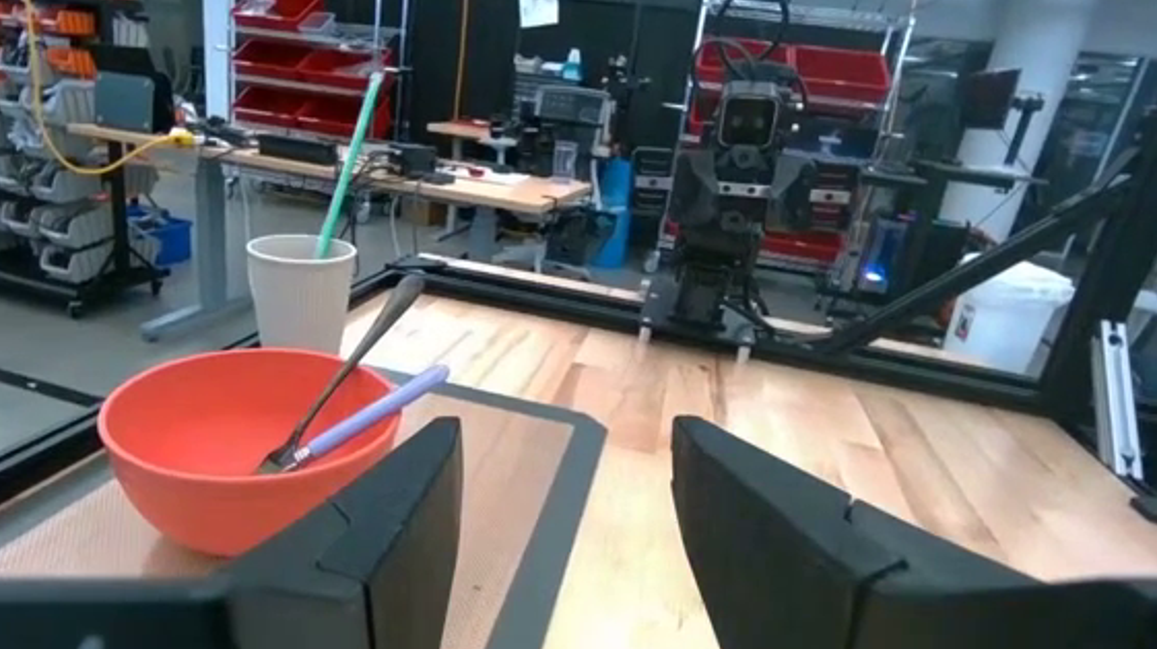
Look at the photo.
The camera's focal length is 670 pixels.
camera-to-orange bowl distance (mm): 382
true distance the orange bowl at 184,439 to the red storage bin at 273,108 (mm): 4971
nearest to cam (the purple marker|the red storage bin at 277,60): purple marker
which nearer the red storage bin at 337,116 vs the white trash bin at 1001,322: white trash bin
